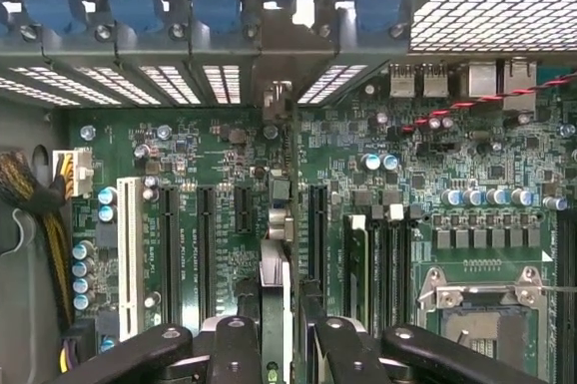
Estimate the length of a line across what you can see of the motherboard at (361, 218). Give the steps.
Actual size ≈ 27.8 cm
Endpoints: (75, 198), (567, 233)
Size in pixels = √((567 − 75)² + (233 − 198)²) = 493 px
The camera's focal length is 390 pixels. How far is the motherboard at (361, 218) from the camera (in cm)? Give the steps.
Depth = focal length × actual size ÷ size in pixels = 390 × 27.8 ÷ 493 = 22.0 cm
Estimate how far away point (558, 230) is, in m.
0.223
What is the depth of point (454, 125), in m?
0.221
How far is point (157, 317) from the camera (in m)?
0.215
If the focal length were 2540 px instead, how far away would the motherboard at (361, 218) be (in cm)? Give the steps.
Depth = focal length × actual size ÷ size in pixels = 2540 × 27.8 ÷ 493 = 143.2 cm
